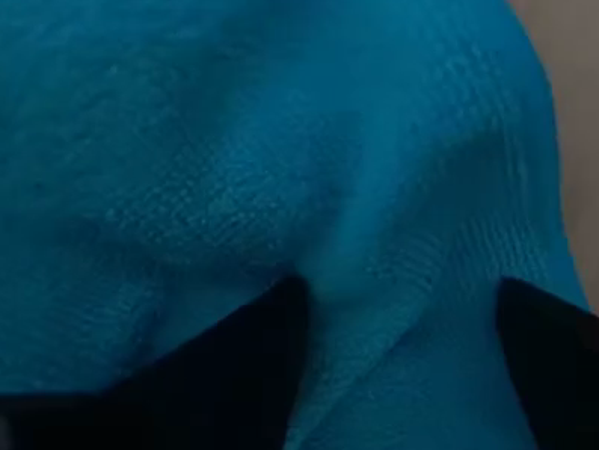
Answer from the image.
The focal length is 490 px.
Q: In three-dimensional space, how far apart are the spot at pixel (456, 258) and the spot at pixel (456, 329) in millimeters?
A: 16 mm
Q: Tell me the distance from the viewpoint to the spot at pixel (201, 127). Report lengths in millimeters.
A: 95 mm
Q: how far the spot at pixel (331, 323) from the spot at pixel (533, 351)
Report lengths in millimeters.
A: 40 mm
